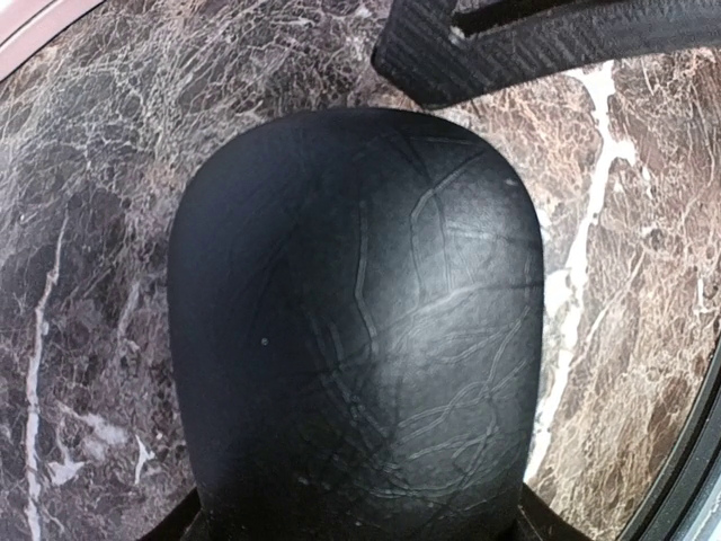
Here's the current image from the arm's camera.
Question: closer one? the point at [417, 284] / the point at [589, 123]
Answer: The point at [417, 284] is in front.

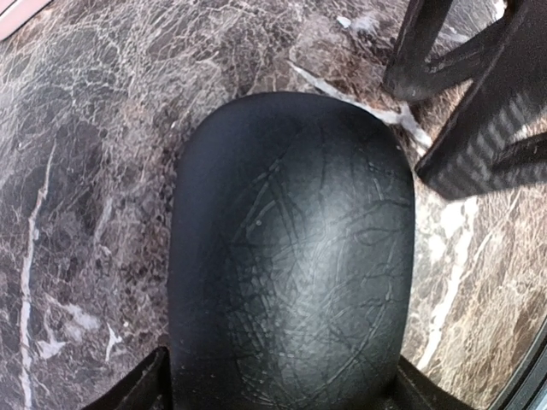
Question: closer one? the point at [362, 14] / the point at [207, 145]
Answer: The point at [207, 145] is in front.

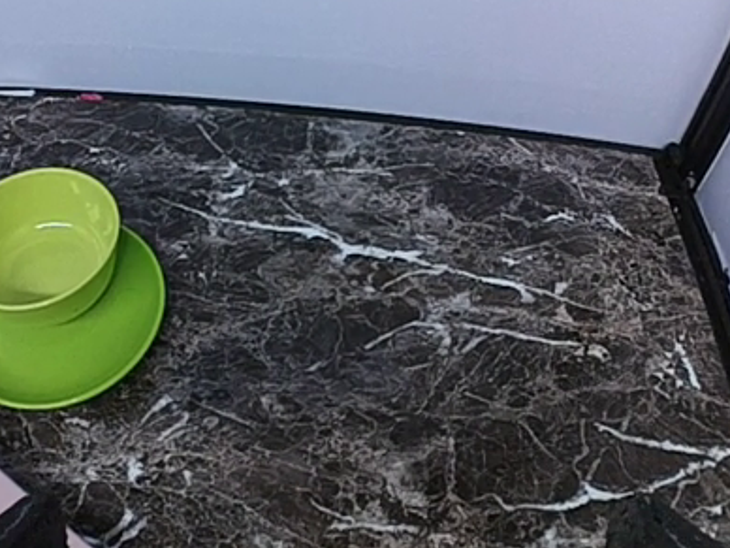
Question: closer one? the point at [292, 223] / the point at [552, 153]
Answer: The point at [292, 223] is in front.

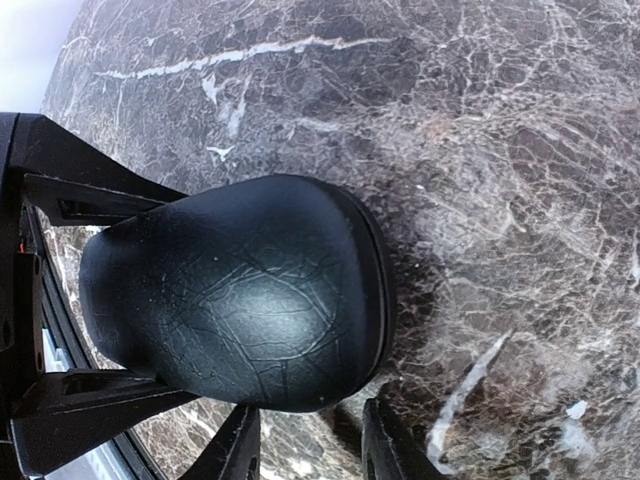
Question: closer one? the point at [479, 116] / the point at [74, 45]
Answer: The point at [479, 116] is in front.

